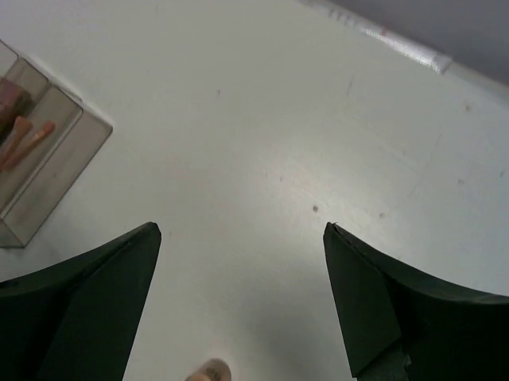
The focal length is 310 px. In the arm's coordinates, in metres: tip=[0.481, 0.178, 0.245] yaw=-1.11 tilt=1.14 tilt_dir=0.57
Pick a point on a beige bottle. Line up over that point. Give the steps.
Beige bottle: at (215, 369)
Going straight down, the gripper lands at: (294, 254)
Offset right in the image: about -0.088 m
Offset up in the image: about -0.125 m
Image right, in the arm's axes = (cos(yaw), sin(yaw)) = (cos(-1.11), sin(-1.11)) = (0.445, -0.896)
Image up, in the arm's axes = (-sin(yaw), cos(yaw)) = (0.896, 0.445)
Move = offset right * image right + offset up * image up = -0.088 * (0.445, -0.896) + (-0.125) * (0.896, 0.445) = (-0.151, 0.023) m
New position = tip + move = (0.481, 0.178) + (-0.151, 0.023) = (0.330, 0.201) m
Distance to move = sqrt((-0.151)^2 + 0.023^2) = 0.153 m
Lined up before moving (within 0.02 m)? 0.153 >= 0.02, so no
